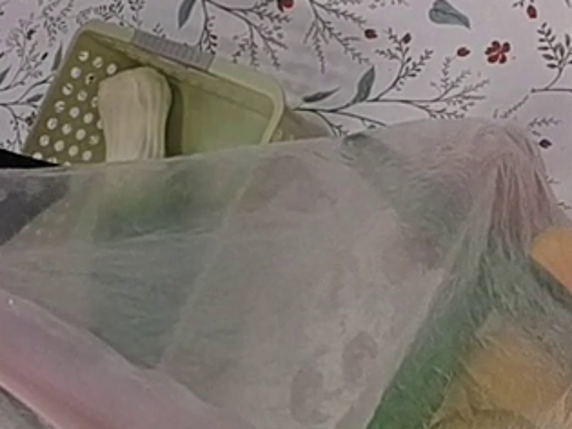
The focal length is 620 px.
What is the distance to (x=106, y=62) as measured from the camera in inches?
18.32

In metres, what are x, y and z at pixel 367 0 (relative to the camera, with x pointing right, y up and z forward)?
(0.060, 0.154, 0.428)

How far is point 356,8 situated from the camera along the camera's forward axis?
16.94 inches

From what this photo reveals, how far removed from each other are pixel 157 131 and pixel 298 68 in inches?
4.57

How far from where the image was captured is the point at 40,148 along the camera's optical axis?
459 mm

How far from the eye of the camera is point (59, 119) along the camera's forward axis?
0.461 m

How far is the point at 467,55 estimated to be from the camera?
15.19 inches

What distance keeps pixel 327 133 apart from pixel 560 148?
0.514ft

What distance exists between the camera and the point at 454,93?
387 mm

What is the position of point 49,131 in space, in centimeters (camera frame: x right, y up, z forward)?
(-18.5, 6.4, 45.9)

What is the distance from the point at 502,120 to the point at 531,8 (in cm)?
8.1

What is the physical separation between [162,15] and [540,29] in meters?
0.320

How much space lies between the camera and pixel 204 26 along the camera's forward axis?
495 millimetres

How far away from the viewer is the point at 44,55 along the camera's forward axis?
59.2 centimetres

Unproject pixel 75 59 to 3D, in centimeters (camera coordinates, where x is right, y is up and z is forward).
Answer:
(-16.3, 12.0, 45.1)

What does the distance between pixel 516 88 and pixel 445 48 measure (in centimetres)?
5.7

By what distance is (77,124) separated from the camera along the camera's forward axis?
0.471 metres
